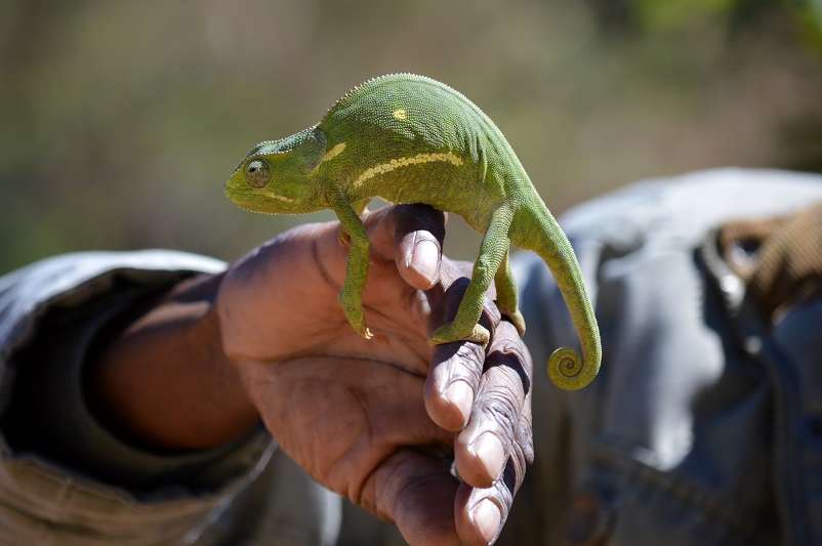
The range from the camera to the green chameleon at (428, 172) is 50.3 cm.
